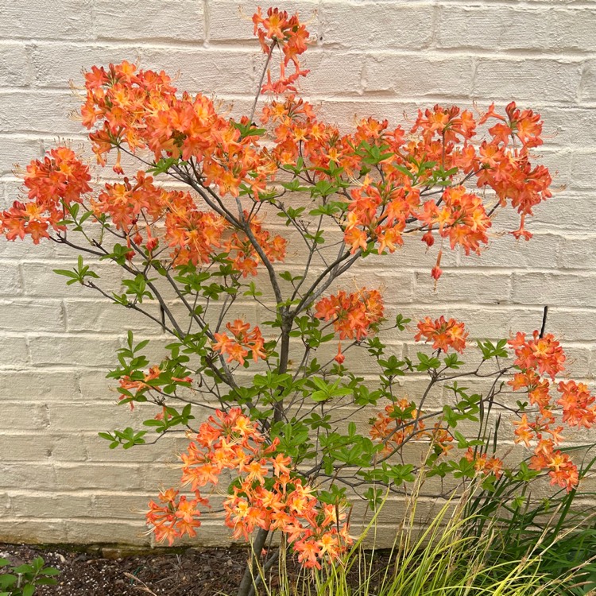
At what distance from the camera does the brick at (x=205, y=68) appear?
Roughly 159 cm.
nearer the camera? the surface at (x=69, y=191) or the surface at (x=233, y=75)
The surface at (x=69, y=191).
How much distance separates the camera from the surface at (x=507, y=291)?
Roughly 174 cm.
